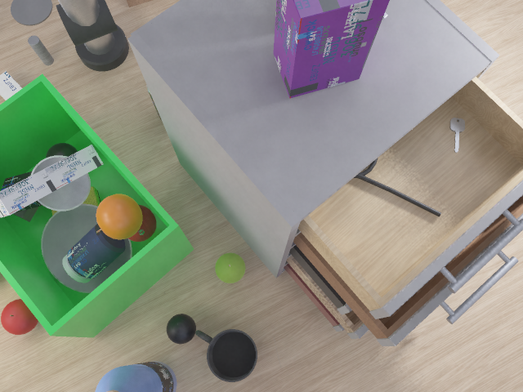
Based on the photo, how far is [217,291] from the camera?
1034 mm

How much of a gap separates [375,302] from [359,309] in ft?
0.338

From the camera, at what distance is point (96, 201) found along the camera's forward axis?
1.048 metres

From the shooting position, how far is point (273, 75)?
641 millimetres

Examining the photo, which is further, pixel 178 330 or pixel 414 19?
pixel 178 330

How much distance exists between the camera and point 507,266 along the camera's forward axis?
0.718 meters

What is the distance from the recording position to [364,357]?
100.1cm

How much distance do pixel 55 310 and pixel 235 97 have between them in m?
0.515

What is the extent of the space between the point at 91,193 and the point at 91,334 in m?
0.280

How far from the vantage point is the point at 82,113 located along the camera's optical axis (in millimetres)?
1140

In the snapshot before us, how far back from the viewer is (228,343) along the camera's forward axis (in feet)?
3.287

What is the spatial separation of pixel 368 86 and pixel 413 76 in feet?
0.191

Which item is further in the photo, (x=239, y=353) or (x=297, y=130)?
(x=239, y=353)

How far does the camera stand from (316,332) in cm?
101.3

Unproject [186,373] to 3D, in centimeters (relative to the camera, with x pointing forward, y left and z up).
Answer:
(98.9, 14.5, -34.4)

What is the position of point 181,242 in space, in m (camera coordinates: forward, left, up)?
(0.941, 0.146, -0.085)
